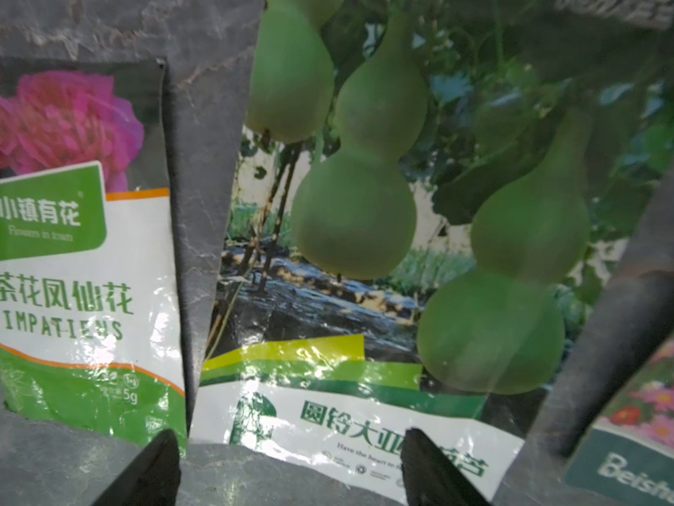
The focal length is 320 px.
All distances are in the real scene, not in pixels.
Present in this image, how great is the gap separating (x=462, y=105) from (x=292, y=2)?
5.6 cm

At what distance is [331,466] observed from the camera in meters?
0.128

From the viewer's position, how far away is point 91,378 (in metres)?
0.127

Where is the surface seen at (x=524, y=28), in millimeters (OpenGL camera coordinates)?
(48, 54, -93)

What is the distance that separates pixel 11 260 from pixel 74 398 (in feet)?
0.212

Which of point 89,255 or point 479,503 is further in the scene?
point 89,255

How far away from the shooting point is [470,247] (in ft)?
0.342

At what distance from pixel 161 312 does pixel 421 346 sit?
0.098 m

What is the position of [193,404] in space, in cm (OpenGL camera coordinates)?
(-6.3, -6.2, -12.9)

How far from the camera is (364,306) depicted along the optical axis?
0.110 metres

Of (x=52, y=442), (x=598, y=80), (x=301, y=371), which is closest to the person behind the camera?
(x=598, y=80)

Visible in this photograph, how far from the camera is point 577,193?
0.100m

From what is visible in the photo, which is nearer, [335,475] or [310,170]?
[310,170]

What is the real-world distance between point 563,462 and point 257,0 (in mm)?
177

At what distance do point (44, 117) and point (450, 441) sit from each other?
0.181 meters

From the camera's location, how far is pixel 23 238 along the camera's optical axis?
111mm

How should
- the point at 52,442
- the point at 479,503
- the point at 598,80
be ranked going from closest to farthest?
the point at 479,503
the point at 598,80
the point at 52,442

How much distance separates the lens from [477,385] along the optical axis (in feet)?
0.372

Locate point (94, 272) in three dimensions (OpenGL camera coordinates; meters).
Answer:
(-0.098, -0.007, -0.114)

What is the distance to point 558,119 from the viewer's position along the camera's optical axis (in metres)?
0.096

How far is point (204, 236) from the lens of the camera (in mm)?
113

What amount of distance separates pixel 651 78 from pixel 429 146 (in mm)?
54
